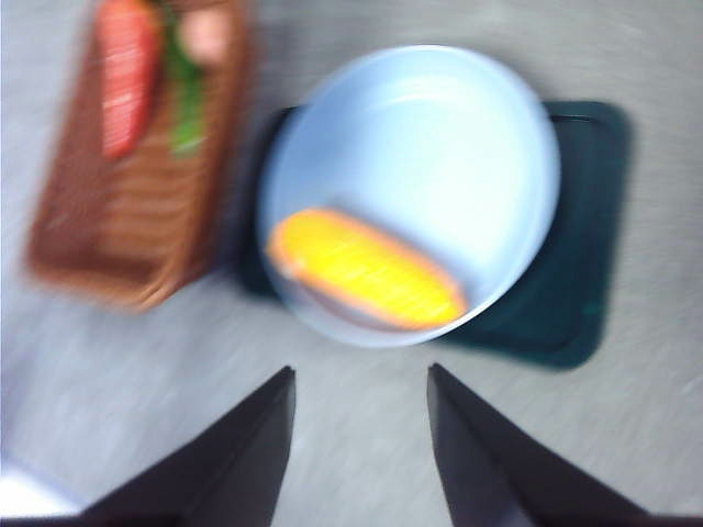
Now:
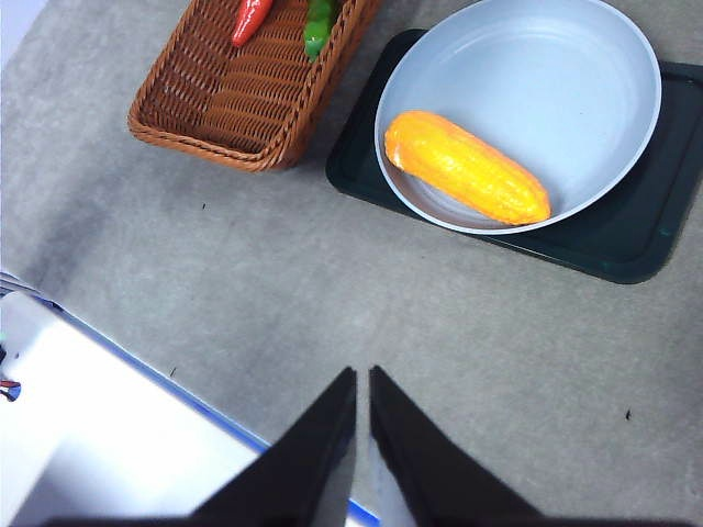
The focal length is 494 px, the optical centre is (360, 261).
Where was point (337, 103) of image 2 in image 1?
[235, 199]
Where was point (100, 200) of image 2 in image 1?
[24, 342]
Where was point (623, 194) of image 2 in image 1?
[540, 266]
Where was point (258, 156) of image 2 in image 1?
[148, 292]
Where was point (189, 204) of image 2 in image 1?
[108, 335]
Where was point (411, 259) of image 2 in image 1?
[336, 370]
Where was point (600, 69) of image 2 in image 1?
[490, 122]
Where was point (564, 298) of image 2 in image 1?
[500, 397]
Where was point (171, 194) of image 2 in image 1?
[89, 327]
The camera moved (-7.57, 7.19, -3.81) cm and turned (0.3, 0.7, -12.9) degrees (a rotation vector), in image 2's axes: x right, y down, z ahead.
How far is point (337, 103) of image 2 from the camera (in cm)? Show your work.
Match in image 1: (235, 199)
Lens distortion: small
Without the rotation = (235, 199) rotated by (-0.3, -0.7, 12.9) degrees = (245, 174)
Shift in x = 245 - 337 = -92 px
Pixels from centre = 245 - 360 = -115 px
Depth = (focal length · move right - pixels from centre · move ahead) / shift = (494 · (-7.57) - (-115) · (-3.81)) / (-92) = (-3739.58 - 438.15) / (-92) = -4177.73 / (-92) = 45.4 cm
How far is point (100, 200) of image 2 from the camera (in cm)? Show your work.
Match in image 1: (24, 342)
Lens distortion: small
Without the rotation = (24, 342) rotated by (-0.3, -0.7, 12.9) degrees = (5, 267)
Shift in x = 5 - 100 = -95 px
Pixels from centre = 5 - 360 = -355 px
Depth = (focal length · move right - pixels from centre · move ahead) / shift = (494 · (-7.57) - (-355) · (-3.81)) / (-95) = (-3739.58 - 1352.55) / (-95) = -5092.13 / (-95) = 53.6 cm
